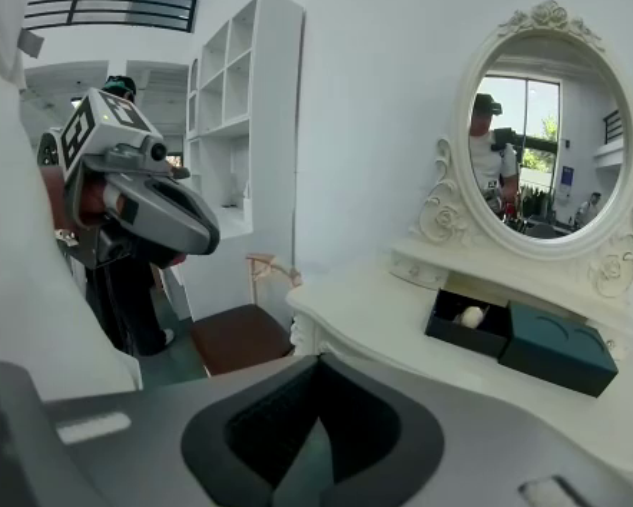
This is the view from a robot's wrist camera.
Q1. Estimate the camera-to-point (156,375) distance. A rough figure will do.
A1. 1.05 meters

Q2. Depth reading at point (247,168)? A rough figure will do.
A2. 1.38 meters

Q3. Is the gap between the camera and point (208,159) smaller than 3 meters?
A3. yes

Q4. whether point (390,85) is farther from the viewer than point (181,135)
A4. no

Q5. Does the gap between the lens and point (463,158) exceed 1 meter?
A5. no

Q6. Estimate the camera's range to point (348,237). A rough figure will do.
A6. 0.94 meters

